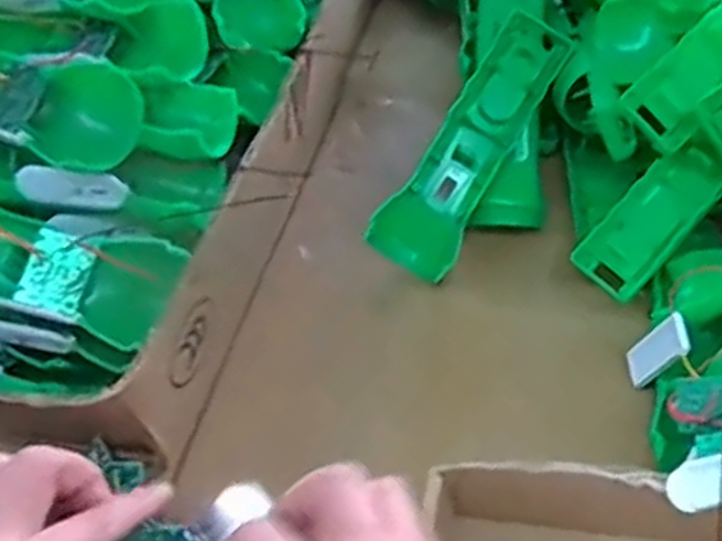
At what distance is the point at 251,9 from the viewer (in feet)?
1.870

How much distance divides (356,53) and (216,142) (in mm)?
183

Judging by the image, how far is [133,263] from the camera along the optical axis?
0.452 meters

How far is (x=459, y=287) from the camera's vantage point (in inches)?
20.01

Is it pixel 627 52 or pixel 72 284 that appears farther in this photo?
pixel 627 52

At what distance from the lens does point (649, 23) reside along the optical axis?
1.612 ft

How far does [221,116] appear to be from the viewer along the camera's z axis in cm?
49.8

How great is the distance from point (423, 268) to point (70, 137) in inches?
7.43

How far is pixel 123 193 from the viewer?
0.463 m

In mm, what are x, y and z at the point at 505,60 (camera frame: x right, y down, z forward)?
(88, -125, 517)

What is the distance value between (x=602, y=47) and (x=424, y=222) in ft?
0.473

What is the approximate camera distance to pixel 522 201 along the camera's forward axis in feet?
1.713

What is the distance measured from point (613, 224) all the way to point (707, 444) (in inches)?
5.81

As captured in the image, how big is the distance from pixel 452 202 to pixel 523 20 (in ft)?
0.390

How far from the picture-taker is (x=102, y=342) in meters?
0.448

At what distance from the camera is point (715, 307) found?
1.427 feet

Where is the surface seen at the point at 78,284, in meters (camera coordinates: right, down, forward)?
(-0.123, 0.006, 0.441)

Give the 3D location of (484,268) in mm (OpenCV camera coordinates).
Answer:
(74, -2, 513)

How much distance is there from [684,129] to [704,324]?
109mm
